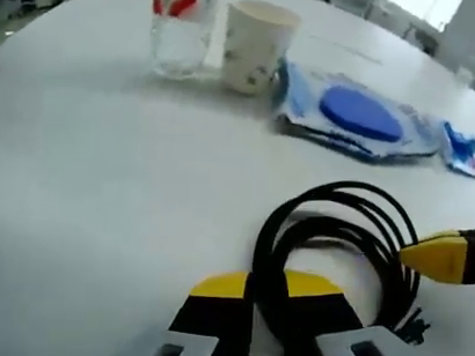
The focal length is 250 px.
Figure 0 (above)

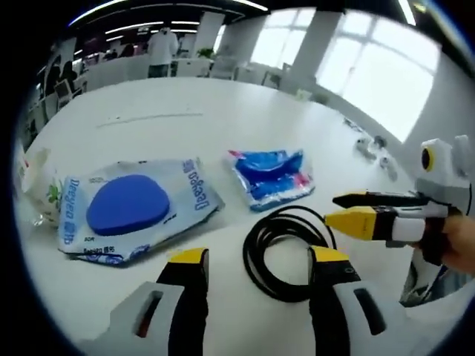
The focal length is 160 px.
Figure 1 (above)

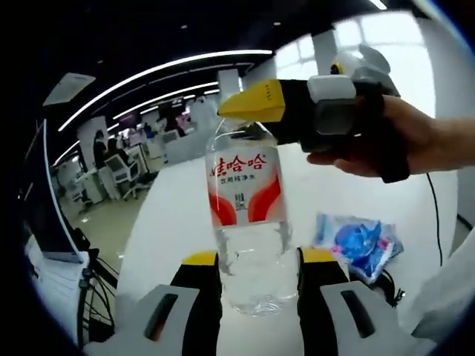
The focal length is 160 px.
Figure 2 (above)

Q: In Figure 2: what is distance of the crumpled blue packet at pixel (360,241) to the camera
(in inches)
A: About 10.0 inches.
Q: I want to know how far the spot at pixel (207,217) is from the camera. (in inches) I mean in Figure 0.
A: About 5.7 inches.
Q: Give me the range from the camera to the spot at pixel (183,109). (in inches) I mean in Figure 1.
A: About 13.9 inches.
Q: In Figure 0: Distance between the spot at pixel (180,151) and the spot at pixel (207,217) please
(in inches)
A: About 2.1 inches.
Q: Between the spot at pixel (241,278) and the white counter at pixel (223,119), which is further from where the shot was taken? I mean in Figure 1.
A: The white counter at pixel (223,119).
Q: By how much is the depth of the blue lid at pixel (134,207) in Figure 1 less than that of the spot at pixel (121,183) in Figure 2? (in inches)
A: 78.7 inches.
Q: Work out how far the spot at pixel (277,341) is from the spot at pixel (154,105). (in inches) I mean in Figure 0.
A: About 7.6 inches.
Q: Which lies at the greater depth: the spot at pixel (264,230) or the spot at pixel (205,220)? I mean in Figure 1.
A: The spot at pixel (264,230).
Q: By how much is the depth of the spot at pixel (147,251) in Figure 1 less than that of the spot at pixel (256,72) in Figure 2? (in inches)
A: 184.4 inches.
